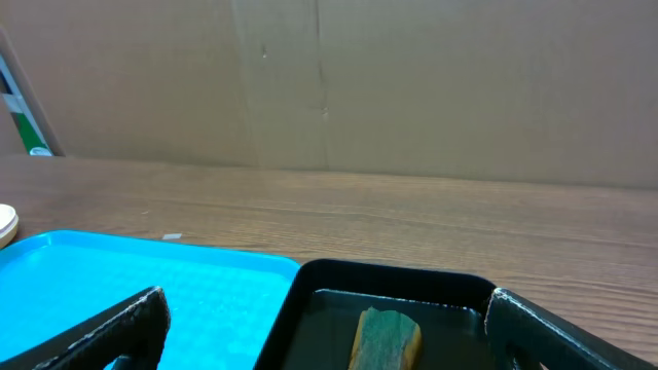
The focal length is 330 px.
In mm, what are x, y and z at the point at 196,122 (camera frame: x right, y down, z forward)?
(-271, -128, 698)

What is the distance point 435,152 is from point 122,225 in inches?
20.78

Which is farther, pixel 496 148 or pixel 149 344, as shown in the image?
pixel 496 148

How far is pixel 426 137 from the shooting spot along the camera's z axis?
1.919ft

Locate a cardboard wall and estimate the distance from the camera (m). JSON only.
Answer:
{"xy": [432, 83], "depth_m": 0.541}

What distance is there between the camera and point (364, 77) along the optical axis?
0.563 meters

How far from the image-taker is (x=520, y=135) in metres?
0.544

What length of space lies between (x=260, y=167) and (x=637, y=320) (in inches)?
23.70

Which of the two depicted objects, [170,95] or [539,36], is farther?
[170,95]

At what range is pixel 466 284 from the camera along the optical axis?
1.014 ft

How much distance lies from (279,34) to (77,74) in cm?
51.1

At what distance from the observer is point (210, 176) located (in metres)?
0.673

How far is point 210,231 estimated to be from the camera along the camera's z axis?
482 mm

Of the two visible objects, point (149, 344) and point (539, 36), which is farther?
point (539, 36)

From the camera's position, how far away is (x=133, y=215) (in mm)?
540

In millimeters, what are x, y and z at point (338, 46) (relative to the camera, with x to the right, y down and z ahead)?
(21, -226, 549)

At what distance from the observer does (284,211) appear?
525mm

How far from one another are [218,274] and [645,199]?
0.624 m
